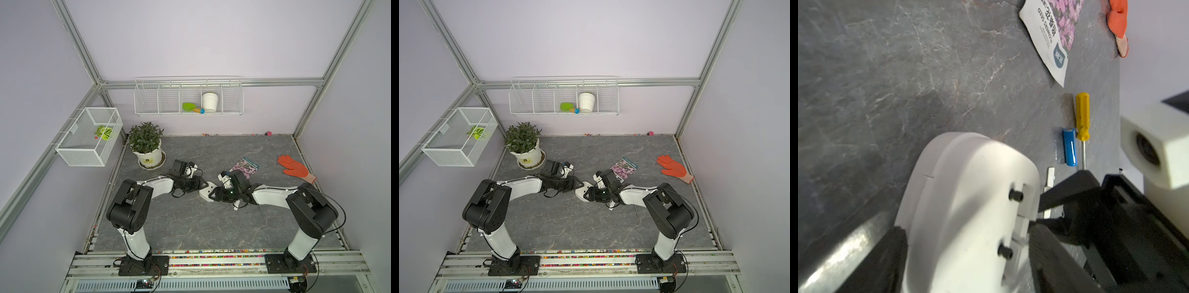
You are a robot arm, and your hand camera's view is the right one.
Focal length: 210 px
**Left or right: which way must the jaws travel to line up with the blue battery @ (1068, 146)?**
Right.

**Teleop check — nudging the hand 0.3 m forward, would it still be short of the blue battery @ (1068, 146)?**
No.

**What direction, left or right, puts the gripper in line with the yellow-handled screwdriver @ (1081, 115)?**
Right.

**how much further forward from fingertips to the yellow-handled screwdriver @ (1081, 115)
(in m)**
0.204 m.

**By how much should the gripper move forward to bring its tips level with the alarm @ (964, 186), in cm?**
1.1 cm.

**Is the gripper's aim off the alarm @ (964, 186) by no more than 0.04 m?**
Yes.

